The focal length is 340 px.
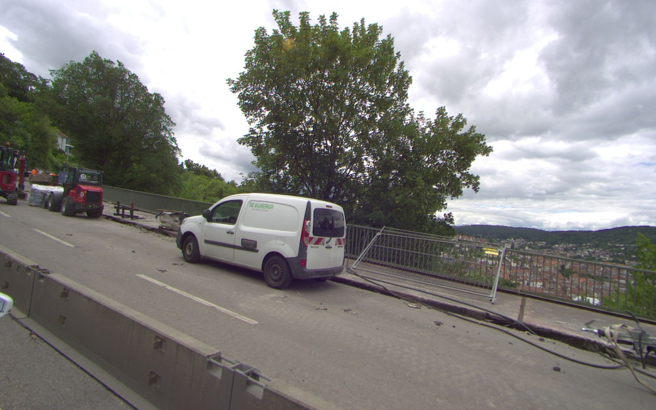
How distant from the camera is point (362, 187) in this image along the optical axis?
51.9 feet

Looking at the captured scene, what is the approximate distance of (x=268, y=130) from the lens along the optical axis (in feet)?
46.0

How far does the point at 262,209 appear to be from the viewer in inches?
273

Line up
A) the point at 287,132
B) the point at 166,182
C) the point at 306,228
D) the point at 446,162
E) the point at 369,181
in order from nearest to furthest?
the point at 306,228, the point at 446,162, the point at 287,132, the point at 369,181, the point at 166,182

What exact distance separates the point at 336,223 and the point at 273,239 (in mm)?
1358

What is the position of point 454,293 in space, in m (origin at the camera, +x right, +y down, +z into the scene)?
(2.84, 1.73, 7.66)

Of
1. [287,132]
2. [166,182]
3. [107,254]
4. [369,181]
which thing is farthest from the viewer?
[166,182]

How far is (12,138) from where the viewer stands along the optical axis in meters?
61.6

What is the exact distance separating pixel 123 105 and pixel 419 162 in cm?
3249

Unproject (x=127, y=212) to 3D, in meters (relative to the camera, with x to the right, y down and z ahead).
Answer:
(-10.91, -0.10, 18.17)

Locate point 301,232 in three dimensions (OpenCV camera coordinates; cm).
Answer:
(-52, 33, 630)

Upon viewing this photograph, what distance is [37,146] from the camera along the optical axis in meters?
73.7

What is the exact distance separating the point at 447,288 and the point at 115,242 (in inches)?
349

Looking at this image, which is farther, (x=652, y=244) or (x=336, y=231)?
(x=652, y=244)

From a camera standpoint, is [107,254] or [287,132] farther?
[287,132]

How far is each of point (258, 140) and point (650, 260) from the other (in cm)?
1671

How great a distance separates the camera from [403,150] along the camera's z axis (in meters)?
13.5

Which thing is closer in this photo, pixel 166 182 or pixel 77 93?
pixel 77 93

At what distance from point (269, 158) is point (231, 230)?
9.02 meters

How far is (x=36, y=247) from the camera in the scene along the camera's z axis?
7.30 meters

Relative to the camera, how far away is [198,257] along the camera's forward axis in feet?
25.6

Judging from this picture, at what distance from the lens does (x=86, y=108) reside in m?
32.1

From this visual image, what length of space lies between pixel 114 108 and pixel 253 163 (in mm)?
24538
